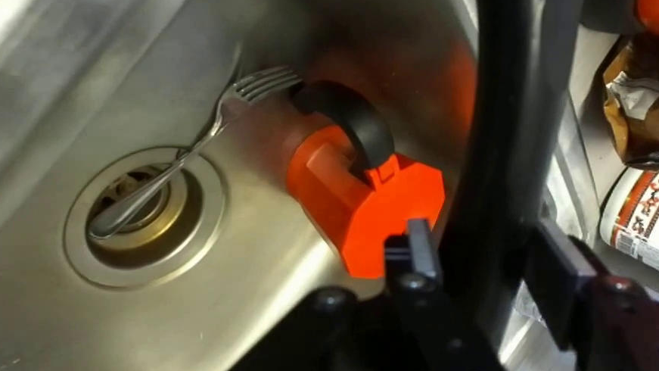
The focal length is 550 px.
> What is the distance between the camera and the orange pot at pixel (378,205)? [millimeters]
399
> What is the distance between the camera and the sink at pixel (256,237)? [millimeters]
478
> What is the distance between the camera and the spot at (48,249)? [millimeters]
372
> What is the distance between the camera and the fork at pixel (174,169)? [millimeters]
398
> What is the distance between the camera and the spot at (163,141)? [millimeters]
376
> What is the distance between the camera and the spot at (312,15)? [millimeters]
346
